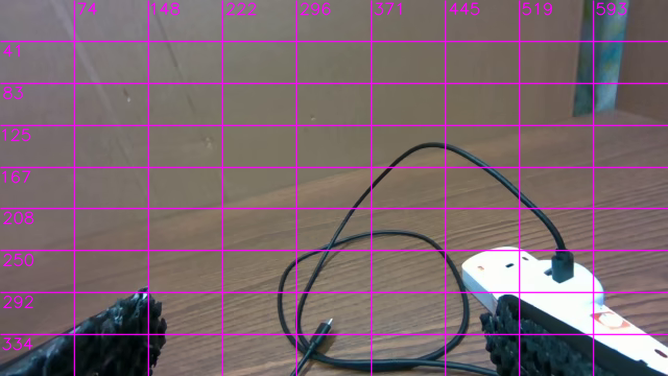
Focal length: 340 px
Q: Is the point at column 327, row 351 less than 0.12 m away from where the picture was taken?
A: No.
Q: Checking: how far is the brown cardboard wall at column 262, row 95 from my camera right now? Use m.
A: 0.579
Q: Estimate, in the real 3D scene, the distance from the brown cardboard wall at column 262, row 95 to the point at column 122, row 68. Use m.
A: 0.227
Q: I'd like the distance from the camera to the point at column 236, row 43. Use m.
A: 0.543
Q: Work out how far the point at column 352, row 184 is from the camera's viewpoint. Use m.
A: 0.594
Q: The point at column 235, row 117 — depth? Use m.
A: 0.590
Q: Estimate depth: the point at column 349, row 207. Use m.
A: 0.525
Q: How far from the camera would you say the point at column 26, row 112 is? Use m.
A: 0.562
